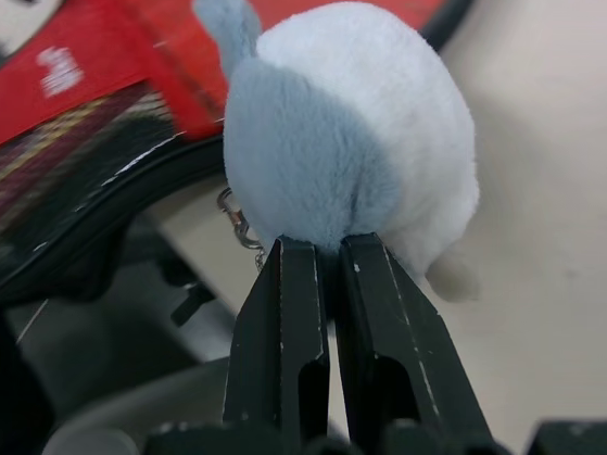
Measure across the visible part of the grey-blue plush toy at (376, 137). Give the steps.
True span ≈ 5.7 cm
Edges: (226, 111), (473, 154)
Span in pixels = √((473 − 226)² + (154 − 111)²) = 251 px
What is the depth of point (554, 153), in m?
0.171
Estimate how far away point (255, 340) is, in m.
0.064
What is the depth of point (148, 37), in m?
0.198
